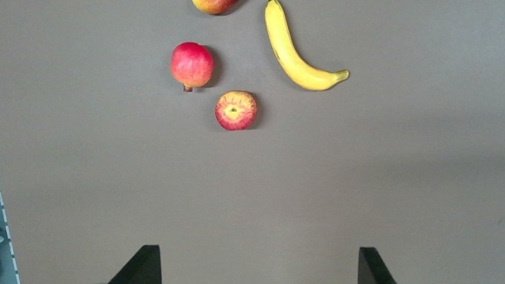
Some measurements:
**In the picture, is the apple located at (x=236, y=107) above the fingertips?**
yes

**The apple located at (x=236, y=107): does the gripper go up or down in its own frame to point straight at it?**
up

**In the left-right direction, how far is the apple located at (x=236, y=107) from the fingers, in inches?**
left: 2.6 inches

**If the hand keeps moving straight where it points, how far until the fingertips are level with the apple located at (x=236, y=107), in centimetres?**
42.6 centimetres

